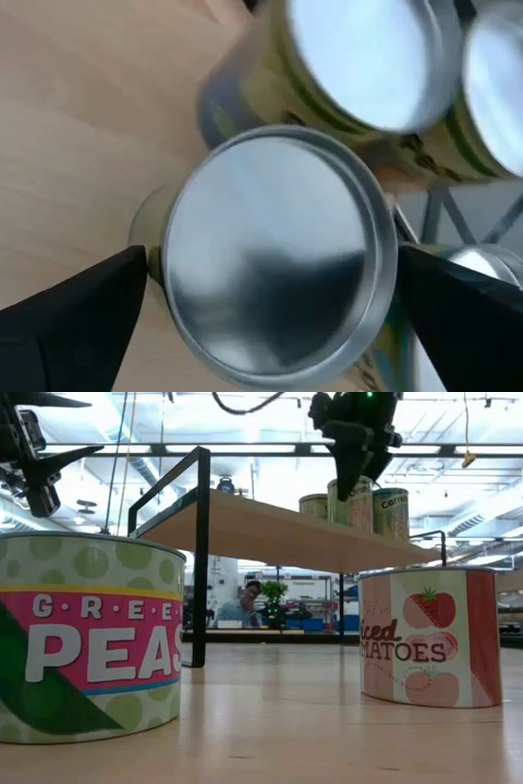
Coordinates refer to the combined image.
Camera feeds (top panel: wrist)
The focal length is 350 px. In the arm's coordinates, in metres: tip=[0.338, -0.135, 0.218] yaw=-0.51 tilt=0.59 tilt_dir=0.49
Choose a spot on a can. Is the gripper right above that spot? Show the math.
Can: at (270, 256)
Spot straight below the gripper: (275, 257)
Error right in the picture: about -0.003 m
Error up in the picture: about 0.002 m
Picture right, in the arm's axes = (cos(yaw), sin(yaw)) = (cos(-0.51), sin(-0.51)) = (0.873, -0.488)
Picture up, in the arm's axes = (-sin(yaw), cos(yaw)) = (0.488, 0.873)
Move = error right * picture right + error up * picture up = -0.003 * (0.873, -0.488) + 0.002 * (0.488, 0.873) = (-0.002, 0.003) m
Target = tip + move = (0.338, -0.135) + (-0.002, 0.003) = (0.336, -0.132) m
Length of the move = sqrt((-0.002)^2 + 0.003^2) = 0.004 m
Lined up (within 0.02 m)? 0.004 < 0.02, so yes
